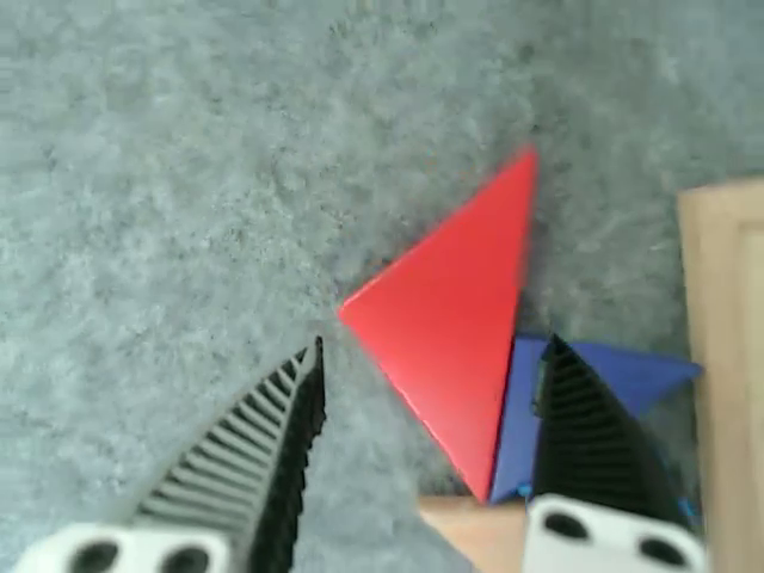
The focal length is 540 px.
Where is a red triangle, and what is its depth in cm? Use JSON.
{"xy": [433, 319], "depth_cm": 14.9}
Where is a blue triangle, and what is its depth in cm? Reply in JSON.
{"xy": [638, 376], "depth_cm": 14.2}
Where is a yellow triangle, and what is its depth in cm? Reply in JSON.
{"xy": [486, 534], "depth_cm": 15.2}
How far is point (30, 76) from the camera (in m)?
0.16
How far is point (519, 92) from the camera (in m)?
0.15
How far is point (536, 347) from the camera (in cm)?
14.4
